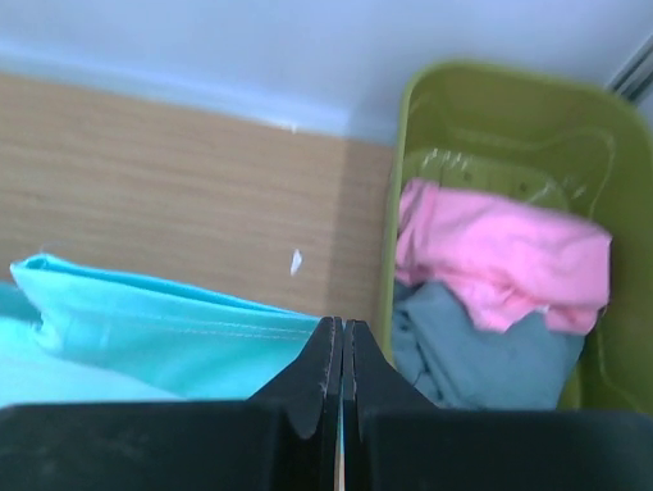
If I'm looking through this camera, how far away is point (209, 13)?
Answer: ~0.58 metres
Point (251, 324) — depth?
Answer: ~0.15 metres
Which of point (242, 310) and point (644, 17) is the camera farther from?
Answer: point (644, 17)
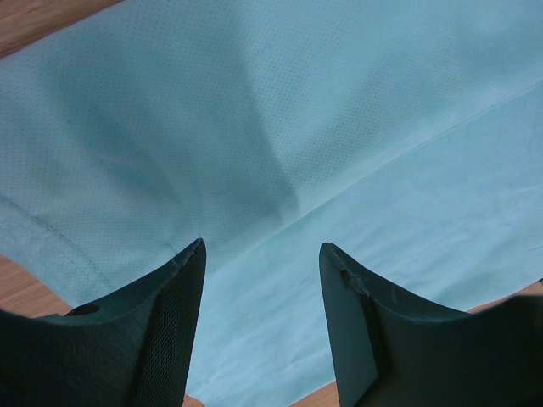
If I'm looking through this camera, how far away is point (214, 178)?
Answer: ~0.16 metres
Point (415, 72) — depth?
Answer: ~0.16 metres
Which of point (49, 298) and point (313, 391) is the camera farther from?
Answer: point (313, 391)
